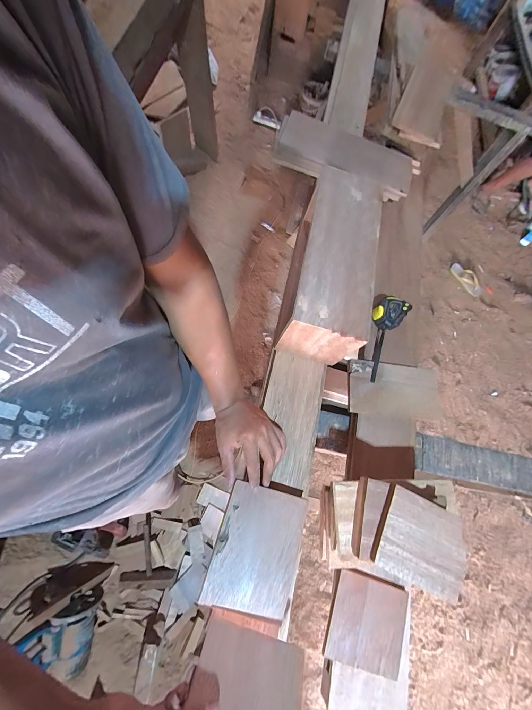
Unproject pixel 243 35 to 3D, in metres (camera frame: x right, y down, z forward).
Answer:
(-0.151, -2.188, 1.896)

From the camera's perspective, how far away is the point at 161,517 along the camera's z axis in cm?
110.4

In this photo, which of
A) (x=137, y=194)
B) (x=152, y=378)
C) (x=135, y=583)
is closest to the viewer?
(x=137, y=194)

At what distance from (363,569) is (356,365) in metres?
0.366

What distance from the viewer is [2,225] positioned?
13.2 centimetres

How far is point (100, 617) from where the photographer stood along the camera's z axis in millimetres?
965

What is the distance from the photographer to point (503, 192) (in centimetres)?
160.1

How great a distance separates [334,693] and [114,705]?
1.091ft

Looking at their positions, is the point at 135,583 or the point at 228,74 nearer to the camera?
the point at 135,583

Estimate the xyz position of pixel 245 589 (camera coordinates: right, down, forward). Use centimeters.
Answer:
(-3.1, 35.4, 41.9)

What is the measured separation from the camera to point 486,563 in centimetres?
119.2

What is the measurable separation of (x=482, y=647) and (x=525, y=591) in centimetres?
29.2

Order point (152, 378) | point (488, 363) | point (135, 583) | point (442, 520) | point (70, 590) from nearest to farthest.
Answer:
point (152, 378) → point (442, 520) → point (70, 590) → point (135, 583) → point (488, 363)

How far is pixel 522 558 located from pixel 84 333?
1.820 meters

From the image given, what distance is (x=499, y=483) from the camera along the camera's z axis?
589mm

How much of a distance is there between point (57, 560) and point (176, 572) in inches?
16.40

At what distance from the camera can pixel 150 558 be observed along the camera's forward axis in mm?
1043

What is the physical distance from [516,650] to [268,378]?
1570 mm

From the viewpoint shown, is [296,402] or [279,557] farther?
[296,402]

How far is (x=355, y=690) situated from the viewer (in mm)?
430

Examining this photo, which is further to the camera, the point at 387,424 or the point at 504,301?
the point at 504,301

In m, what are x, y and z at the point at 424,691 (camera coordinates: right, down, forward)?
(0.601, 1.274, 1.049)

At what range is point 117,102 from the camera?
18.2 centimetres
